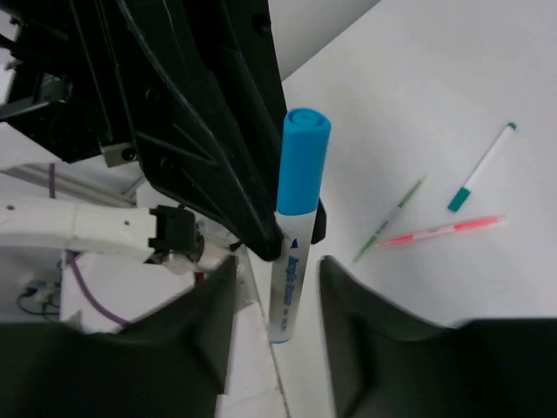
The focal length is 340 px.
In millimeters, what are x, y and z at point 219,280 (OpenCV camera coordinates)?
(-21, 22, 111)

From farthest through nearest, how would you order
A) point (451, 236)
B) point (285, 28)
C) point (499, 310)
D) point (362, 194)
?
point (285, 28) → point (362, 194) → point (451, 236) → point (499, 310)

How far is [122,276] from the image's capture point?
76.7cm

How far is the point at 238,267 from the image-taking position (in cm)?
56.3

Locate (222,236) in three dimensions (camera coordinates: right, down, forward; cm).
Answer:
(-10.9, 4.1, 60.0)

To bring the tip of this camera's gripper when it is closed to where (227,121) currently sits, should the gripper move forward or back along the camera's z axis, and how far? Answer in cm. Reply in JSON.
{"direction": "back", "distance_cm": 3.8}

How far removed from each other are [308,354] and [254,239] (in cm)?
39.3

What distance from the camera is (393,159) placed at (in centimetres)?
47.7

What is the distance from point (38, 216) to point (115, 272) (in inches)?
17.40

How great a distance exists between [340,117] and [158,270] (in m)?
0.46

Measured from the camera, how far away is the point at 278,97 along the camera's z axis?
0.12 metres

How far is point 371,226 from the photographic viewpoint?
466 mm

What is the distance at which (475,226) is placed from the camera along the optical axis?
39.2cm

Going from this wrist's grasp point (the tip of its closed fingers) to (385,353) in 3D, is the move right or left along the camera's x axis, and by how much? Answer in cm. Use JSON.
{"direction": "right", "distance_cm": 1.8}

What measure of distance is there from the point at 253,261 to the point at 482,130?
378 mm

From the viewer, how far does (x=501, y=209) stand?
0.38 metres

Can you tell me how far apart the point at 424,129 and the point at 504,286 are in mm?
223

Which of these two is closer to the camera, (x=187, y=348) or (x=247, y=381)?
(x=187, y=348)

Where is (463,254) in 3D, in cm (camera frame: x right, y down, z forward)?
(20.5, 4.8, 39.1)

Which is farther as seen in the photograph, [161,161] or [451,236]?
[451,236]

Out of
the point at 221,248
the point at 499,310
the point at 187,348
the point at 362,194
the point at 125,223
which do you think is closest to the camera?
the point at 187,348

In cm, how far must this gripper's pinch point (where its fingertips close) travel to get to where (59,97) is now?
17.5

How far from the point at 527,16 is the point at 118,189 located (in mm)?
829

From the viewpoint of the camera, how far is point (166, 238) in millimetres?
462

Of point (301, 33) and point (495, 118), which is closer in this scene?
point (495, 118)

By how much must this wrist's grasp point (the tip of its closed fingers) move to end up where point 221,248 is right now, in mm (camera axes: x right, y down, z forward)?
(-101, 36, 412)

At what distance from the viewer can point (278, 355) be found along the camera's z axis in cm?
48.6
